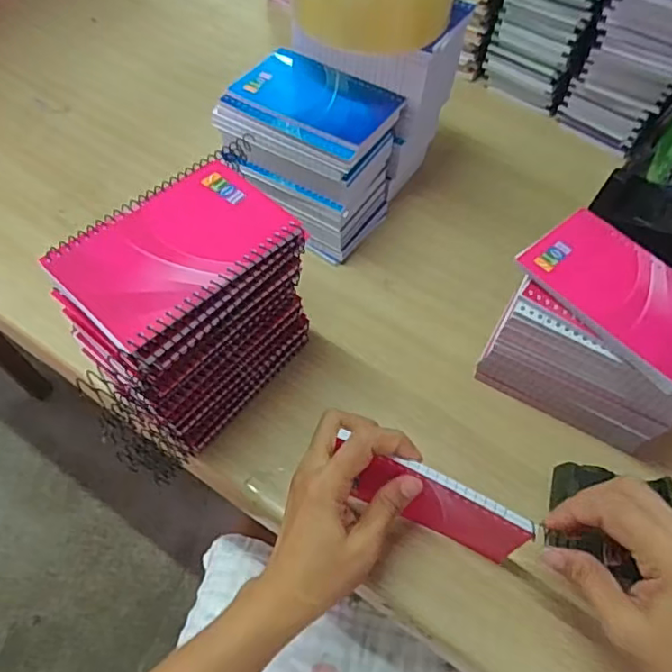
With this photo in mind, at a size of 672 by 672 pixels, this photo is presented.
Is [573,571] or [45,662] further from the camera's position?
[45,662]

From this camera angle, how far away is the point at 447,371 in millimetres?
490

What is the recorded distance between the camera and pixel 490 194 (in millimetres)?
606

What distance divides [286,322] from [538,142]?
1.301ft

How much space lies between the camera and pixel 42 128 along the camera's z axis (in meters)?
0.648

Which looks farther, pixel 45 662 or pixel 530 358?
pixel 45 662

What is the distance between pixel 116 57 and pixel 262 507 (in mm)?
606

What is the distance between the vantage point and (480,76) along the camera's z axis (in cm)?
71.4

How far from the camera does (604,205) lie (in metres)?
0.510

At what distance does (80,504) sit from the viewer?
52.68 inches

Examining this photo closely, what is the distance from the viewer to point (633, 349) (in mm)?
367

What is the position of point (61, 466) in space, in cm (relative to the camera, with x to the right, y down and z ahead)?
(-66.0, 31.3, 140.5)

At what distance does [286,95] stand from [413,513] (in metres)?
0.354

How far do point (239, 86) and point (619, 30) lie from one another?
0.373 metres

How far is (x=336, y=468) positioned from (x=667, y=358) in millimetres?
215

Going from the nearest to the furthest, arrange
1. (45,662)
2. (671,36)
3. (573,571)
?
(573,571) → (671,36) → (45,662)

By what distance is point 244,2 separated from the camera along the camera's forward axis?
2.603 feet

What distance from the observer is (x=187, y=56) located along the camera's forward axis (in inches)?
28.95

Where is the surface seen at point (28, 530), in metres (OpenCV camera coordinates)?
(-0.681, 0.429, 1.292)

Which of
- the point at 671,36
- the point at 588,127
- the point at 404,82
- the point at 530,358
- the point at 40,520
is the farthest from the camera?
the point at 40,520

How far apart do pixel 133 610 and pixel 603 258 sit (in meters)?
1.195

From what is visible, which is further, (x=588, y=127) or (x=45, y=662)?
(x=45, y=662)

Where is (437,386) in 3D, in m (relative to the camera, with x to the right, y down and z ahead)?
(0.084, 0.042, 0.483)
